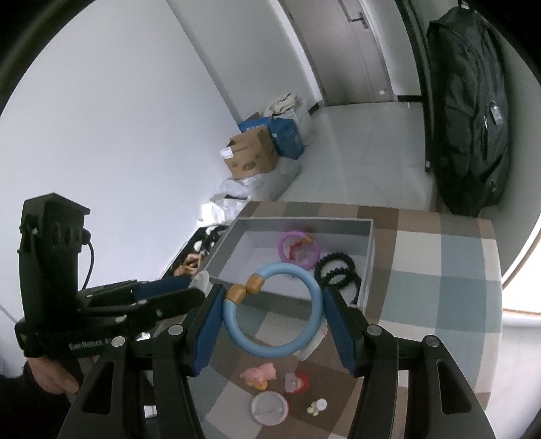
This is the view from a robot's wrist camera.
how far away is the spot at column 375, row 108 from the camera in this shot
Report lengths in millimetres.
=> 1627 mm
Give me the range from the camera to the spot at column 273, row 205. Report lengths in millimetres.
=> 387 mm
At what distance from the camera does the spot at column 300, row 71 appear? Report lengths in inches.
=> 69.5 in
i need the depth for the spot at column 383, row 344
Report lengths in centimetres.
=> 6.3 cm
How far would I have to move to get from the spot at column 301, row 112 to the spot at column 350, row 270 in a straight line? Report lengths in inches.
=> 57.0 in
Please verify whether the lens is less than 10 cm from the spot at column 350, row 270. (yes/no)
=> No
